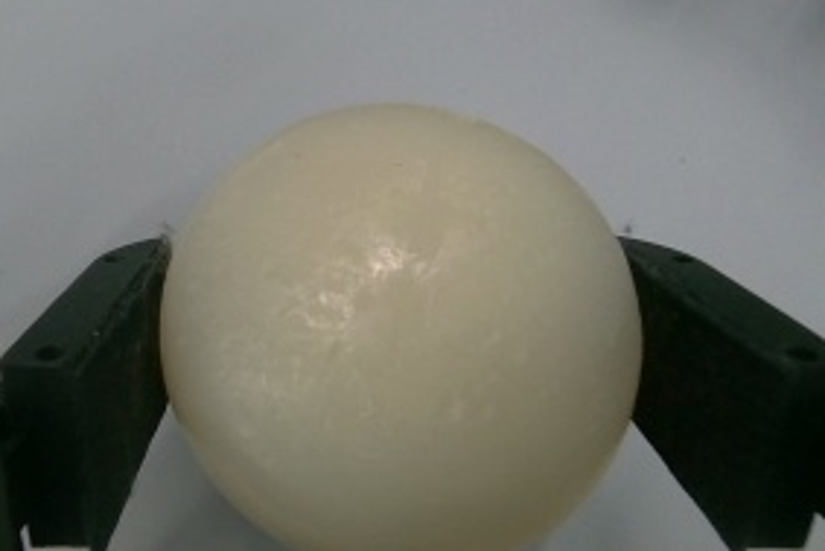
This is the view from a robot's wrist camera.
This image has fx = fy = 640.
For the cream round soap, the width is 60 mm.
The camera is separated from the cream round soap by 72 mm.
